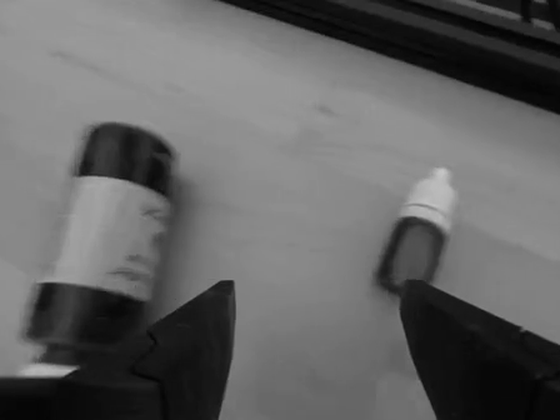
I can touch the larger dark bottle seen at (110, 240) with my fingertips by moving 6.6 cm left, 0.5 cm up and 2.6 cm forward.
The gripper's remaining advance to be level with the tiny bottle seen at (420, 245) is 2.9 cm.
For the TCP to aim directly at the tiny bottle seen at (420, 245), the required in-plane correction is 3.7 cm right and 0.2 cm up.
